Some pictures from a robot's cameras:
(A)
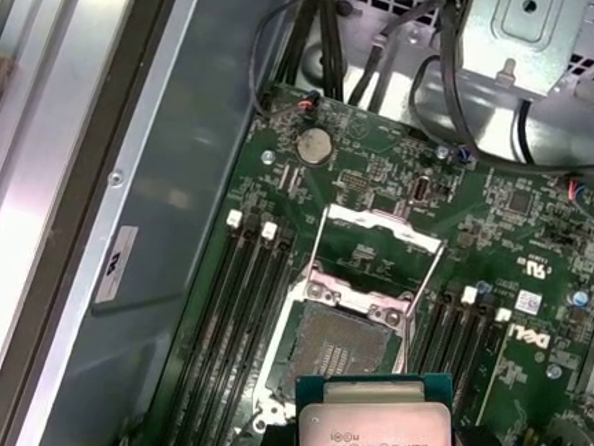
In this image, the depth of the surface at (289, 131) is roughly 32.0 cm.
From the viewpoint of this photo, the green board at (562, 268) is 30.0 cm away.
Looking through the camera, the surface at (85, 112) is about 35.7 cm away.
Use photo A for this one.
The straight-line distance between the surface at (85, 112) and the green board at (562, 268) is 30.7 cm.
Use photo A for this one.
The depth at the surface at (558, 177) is 30.3 cm.
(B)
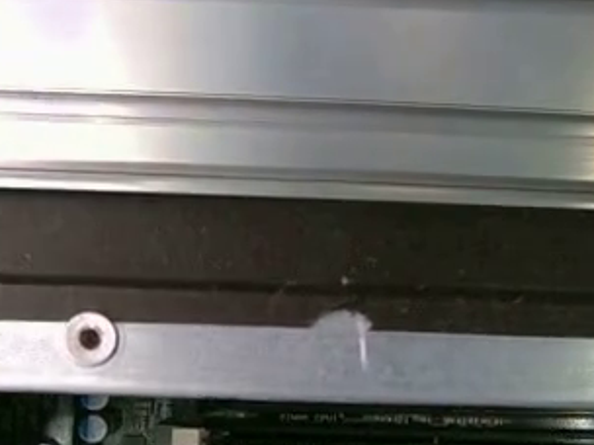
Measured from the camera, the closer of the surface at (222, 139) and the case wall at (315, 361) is the case wall at (315, 361).
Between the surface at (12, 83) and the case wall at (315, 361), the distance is 21.3 cm.
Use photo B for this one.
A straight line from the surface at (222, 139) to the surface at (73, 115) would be 4.8 cm long.
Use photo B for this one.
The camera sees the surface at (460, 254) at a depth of 7.0 cm.
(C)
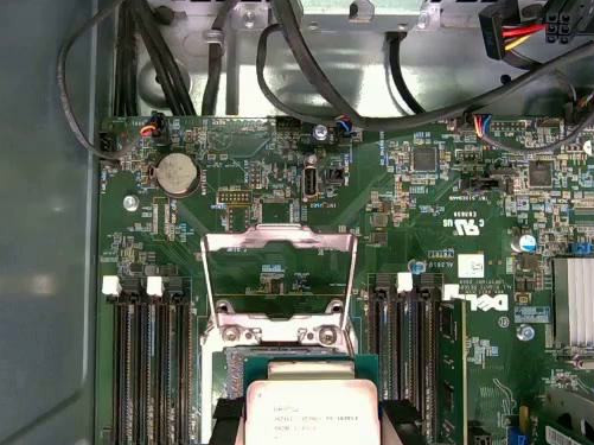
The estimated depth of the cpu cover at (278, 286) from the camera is 23.0 cm.
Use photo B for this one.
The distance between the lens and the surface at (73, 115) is 25.4 cm.
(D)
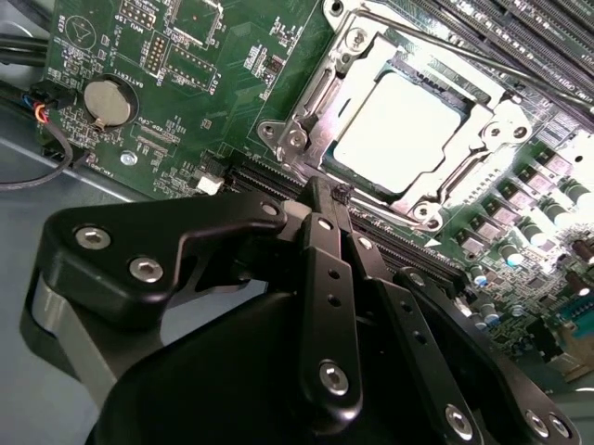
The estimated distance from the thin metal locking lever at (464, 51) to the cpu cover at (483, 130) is 3.3 cm.
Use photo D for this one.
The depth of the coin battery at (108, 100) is 15.6 cm.
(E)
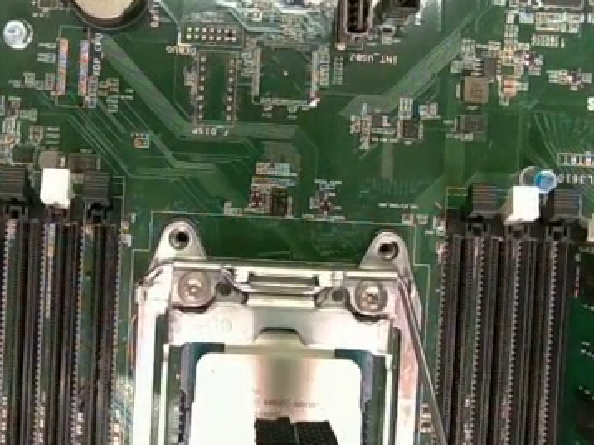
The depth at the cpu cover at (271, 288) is 17.2 cm.
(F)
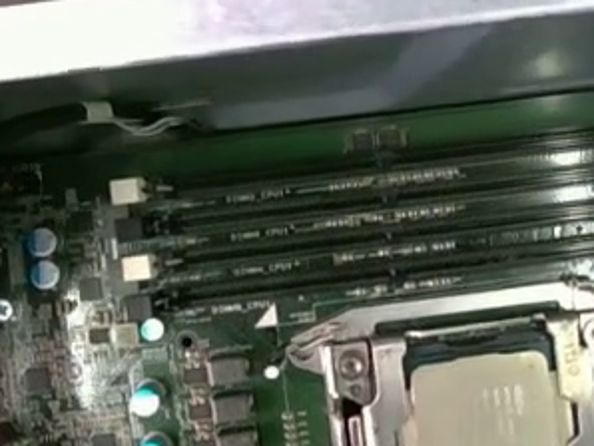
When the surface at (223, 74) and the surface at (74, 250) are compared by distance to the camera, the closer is the surface at (223, 74).
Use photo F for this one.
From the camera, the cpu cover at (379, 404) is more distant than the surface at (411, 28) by 14.2 cm.
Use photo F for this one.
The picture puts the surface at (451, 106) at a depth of 21.7 cm.
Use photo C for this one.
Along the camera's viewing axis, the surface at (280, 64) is 25.4 cm out.
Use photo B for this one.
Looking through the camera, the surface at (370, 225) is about 7.0 cm away.
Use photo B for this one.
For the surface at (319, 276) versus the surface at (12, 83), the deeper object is the surface at (12, 83).
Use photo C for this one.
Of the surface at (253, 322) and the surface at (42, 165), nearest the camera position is the surface at (42, 165).
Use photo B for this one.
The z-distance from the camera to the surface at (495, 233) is 7.0 cm.
